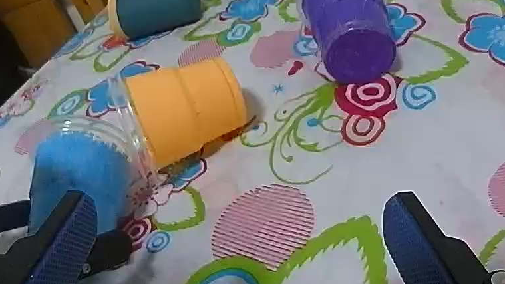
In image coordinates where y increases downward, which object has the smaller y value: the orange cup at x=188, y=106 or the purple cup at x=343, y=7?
the purple cup
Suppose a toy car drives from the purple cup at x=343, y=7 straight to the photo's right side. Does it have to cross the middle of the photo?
no
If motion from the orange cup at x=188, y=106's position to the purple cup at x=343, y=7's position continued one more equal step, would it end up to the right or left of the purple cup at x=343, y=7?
right
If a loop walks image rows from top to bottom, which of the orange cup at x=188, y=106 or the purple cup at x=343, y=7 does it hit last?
the orange cup
